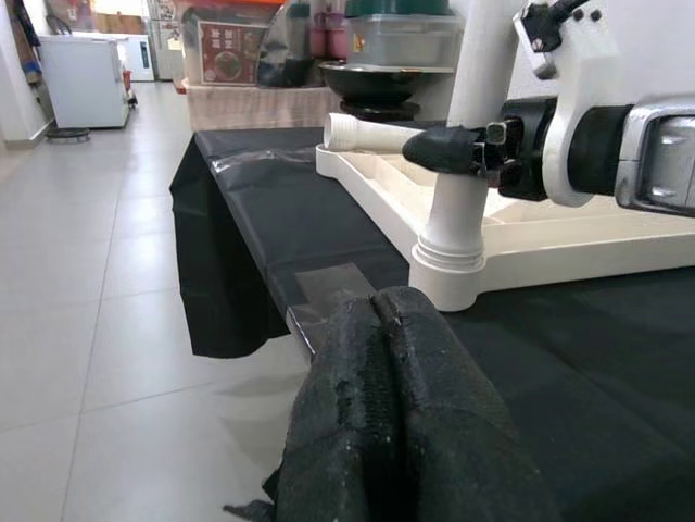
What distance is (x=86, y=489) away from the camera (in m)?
0.928

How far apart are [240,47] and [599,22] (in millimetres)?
1389

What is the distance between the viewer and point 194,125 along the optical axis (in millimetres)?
1429

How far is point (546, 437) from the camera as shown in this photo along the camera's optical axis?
9.02 inches

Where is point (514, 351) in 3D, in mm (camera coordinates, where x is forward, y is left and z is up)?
(288, -103, -60)

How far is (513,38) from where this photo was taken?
255mm

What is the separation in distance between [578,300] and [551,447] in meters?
0.160

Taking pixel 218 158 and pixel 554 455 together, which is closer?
pixel 554 455

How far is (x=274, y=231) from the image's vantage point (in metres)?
0.442

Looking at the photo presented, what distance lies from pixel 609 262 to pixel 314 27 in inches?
55.61

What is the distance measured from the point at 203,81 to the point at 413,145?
1.325 m

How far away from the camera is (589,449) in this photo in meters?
0.224

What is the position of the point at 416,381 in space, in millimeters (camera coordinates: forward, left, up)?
(66, -9, -18)

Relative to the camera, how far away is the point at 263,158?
2.100 feet

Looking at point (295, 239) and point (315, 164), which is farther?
point (315, 164)

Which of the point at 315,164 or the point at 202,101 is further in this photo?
the point at 202,101

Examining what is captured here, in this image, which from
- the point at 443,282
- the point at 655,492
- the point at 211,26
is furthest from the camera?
the point at 211,26

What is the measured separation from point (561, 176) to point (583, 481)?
0.152 metres

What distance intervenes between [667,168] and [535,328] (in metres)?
0.139

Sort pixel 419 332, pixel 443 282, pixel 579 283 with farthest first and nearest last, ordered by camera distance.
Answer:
pixel 579 283, pixel 443 282, pixel 419 332

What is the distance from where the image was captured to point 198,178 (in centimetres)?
84.0

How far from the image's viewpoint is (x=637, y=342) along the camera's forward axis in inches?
12.06

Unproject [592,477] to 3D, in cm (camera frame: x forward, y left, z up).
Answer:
(21.0, -11.2, -10.3)
